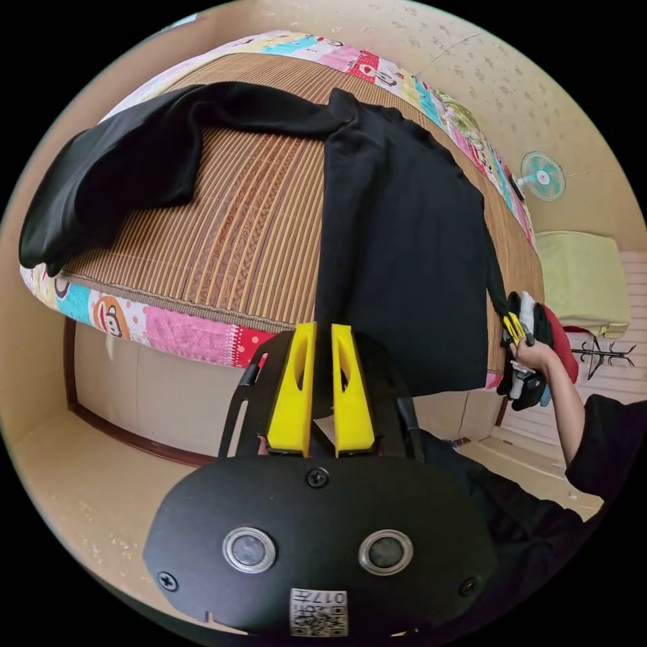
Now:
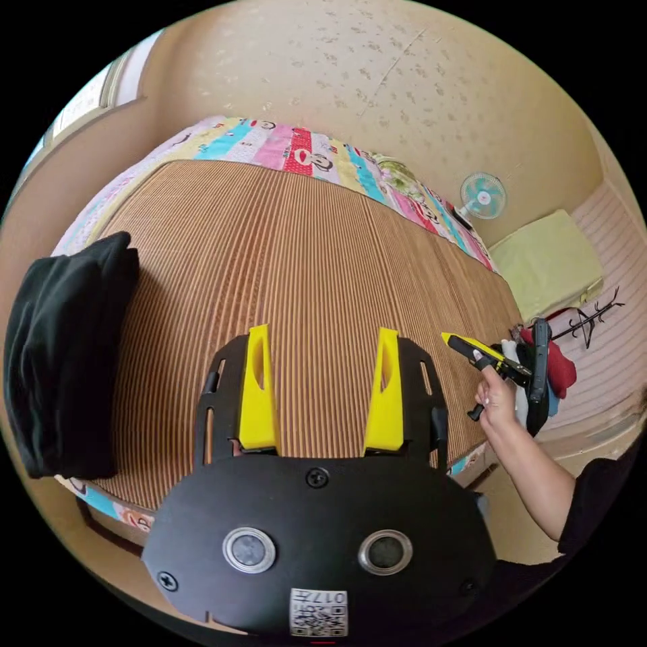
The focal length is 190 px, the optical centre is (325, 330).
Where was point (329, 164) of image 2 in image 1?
[393, 82]
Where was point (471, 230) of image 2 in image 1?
[522, 201]
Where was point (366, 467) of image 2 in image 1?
on the gripper
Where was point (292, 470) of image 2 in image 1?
on the gripper
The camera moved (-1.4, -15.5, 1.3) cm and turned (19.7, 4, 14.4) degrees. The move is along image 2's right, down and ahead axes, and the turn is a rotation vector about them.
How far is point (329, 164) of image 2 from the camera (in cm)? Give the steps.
In image 1: (393, 82)
Lens distortion: too large to triangulate
Estimated depth ~ 59.5 cm
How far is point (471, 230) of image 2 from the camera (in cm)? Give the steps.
In image 1: (522, 201)
Lens distortion: too large to triangulate
Estimated depth ~ 108.4 cm
